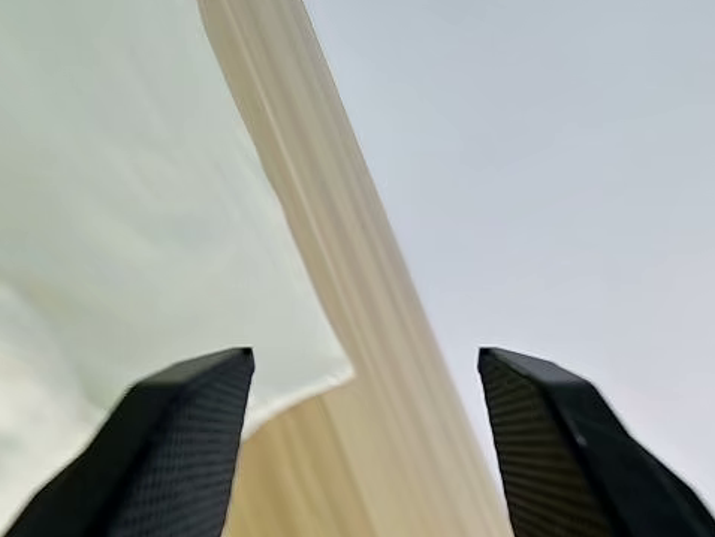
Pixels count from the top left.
(1) What's farther from the viewpoint: the spot at pixel (172, 439) or the spot at pixel (267, 86)? Reply in plain English.
Solution: The farther one is the spot at pixel (267, 86).
(2) Could you work out the distance between the spot at pixel (397, 219) and the spot at pixel (238, 373) (centimetres)? No need to be exact. Reply in plain English.
Solution: Around 50 centimeters.
(3) Let me know the depth of the spot at pixel (277, 112). Answer in centimetres. No need to be exact. Reply in plain English.
Solution: Looks like 47 centimeters.
(4) Identify the one closer to the camera: the spot at pixel (166, 379) or the spot at pixel (397, 219). Reply in plain English.
Solution: The spot at pixel (166, 379), it seems.
